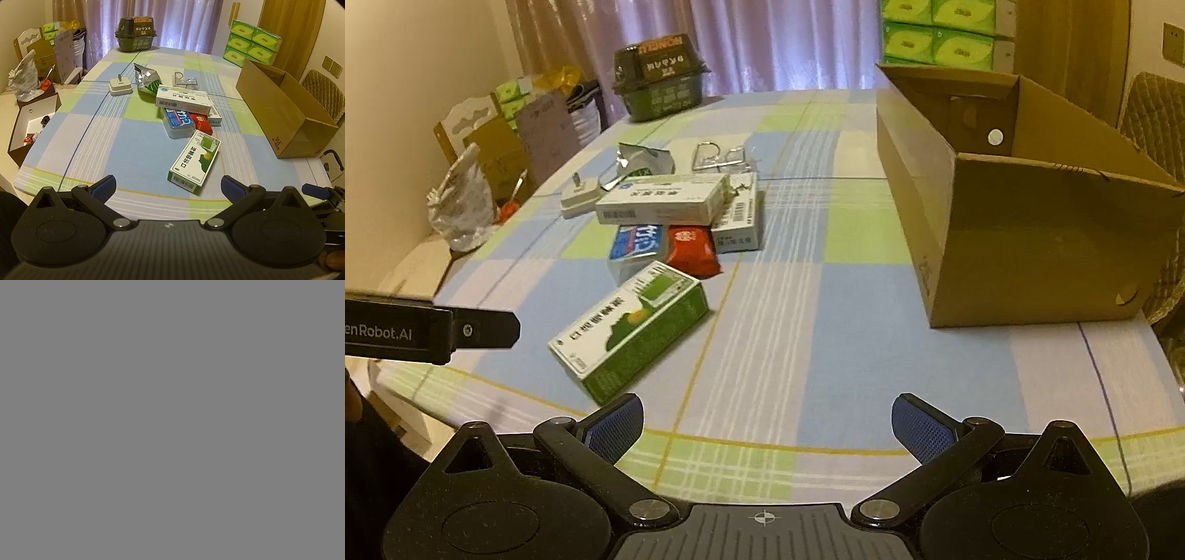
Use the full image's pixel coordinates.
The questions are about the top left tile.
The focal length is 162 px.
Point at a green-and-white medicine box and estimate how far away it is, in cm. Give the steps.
Position in the image: (194, 162)
Opposite edges: (179, 154), (209, 168)
Span in the image = √((209 − 179)² + (168 − 154)²) = 33 px
Physical span ≈ 5.5 cm
Distance = focal length × physical span ÷ span in the image = 162 × 5.5 ÷ 33 = 27.0 cm
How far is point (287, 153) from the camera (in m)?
0.319
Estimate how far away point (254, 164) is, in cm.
31.3
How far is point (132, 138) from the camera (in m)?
0.320
